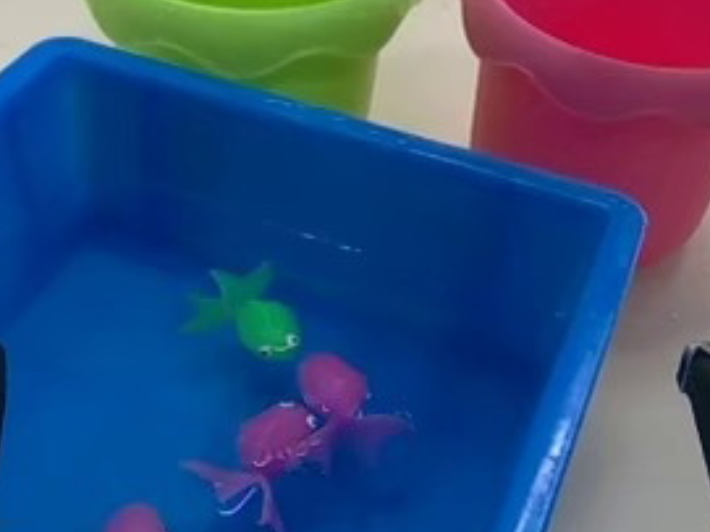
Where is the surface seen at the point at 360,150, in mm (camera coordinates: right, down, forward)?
(0, -35, 317)

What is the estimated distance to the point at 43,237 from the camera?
0.343m

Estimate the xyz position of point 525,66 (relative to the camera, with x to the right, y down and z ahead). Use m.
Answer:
(0.056, -0.067, 0.354)

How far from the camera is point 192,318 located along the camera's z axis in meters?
0.342

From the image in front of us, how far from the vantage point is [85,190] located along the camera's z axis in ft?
1.160

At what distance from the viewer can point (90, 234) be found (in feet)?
1.179

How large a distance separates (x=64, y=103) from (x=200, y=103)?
4.7cm

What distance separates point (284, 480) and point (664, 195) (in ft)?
0.557

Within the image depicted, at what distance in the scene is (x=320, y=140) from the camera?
32.1 centimetres

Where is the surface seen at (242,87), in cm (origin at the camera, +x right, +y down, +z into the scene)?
(-3.7, -5.7, 33.2)

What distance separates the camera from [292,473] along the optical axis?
29.2 cm

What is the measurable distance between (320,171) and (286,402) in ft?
0.238

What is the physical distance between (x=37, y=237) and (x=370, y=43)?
13.0 cm

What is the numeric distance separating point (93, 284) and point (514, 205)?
0.147 m

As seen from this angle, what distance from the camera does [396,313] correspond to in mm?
334

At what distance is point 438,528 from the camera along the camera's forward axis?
0.284 metres

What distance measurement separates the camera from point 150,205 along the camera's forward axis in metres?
0.359

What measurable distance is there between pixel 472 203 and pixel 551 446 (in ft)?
0.321
